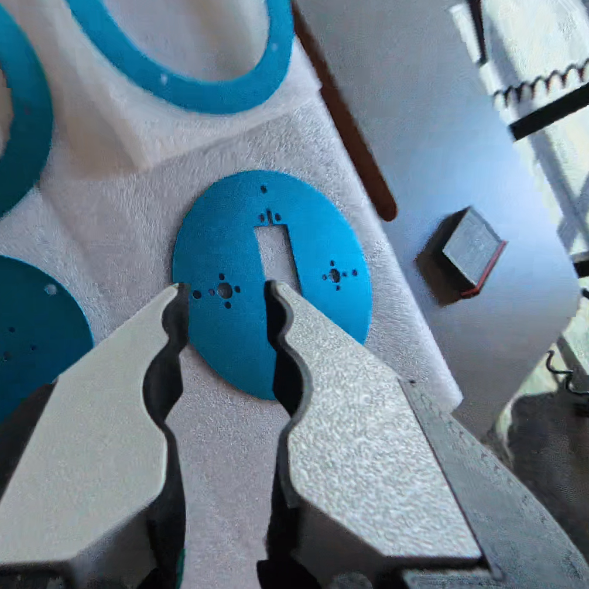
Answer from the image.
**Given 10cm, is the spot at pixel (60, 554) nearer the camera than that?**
yes

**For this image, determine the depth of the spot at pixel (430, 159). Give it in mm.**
The depth is 349mm.

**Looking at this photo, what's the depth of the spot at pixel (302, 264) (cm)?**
Around 25.7cm.

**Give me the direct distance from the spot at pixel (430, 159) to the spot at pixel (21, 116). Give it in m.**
The distance is about 0.261m.

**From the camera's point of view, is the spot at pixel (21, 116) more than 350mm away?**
no

